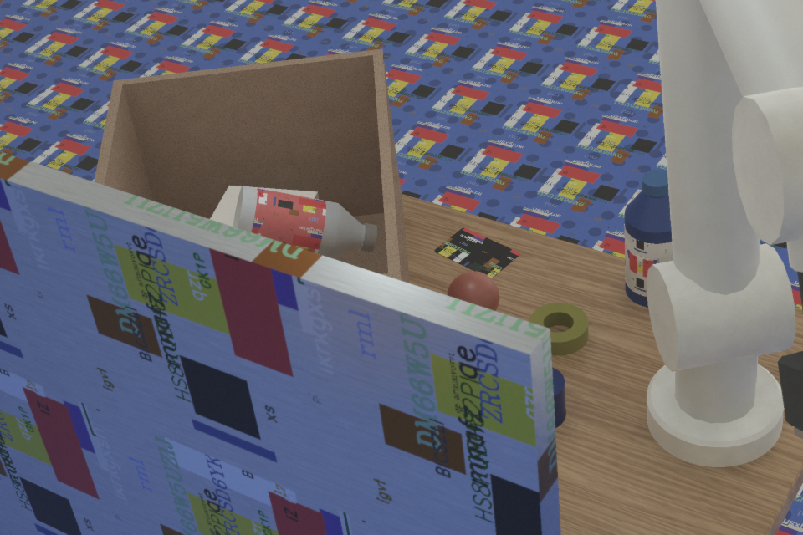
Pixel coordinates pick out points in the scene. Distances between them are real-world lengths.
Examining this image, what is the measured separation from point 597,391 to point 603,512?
0.16m

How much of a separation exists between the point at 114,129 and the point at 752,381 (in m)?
0.70

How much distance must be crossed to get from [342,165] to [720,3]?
28.01 inches

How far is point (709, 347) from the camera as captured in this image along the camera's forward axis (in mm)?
1277

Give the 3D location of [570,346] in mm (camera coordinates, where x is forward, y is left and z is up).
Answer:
(1497, -176, -82)

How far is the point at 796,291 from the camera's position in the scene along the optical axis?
2.69 metres

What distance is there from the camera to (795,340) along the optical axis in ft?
4.87

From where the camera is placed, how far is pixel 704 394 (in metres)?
1.34

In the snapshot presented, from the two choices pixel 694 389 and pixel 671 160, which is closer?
pixel 671 160

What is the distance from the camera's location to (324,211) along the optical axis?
1.53 m

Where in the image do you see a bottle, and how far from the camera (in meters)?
(302, 222), 1.515 meters

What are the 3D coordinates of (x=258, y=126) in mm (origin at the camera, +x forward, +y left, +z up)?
(1634, 162, 160)

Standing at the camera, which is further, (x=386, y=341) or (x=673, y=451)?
(x=673, y=451)

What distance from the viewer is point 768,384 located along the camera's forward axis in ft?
4.57

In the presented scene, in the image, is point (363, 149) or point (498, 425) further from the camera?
point (363, 149)

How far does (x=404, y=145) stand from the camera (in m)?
3.19

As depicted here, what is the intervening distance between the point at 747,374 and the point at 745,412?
5.2 cm

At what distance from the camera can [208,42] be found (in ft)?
11.91
